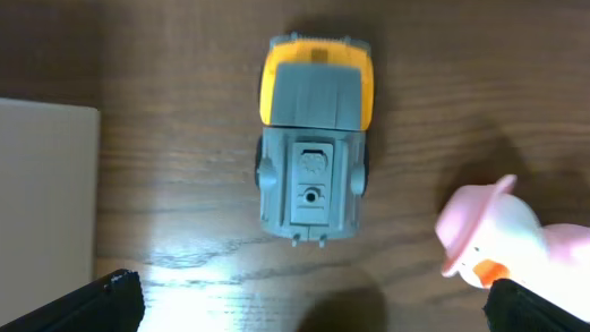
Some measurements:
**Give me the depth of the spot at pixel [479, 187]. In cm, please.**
20.1 cm.

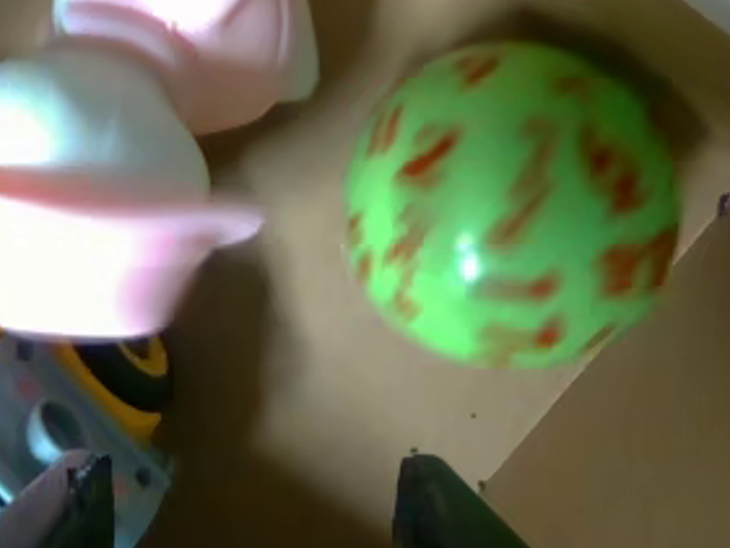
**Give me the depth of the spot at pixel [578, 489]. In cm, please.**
19.8 cm.

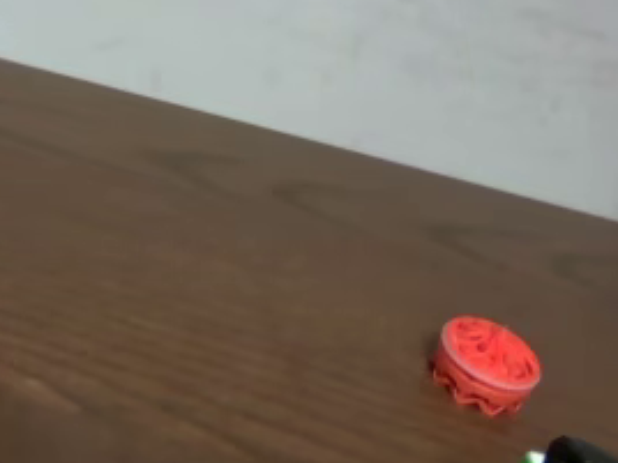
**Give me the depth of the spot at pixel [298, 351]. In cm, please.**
39.5 cm.

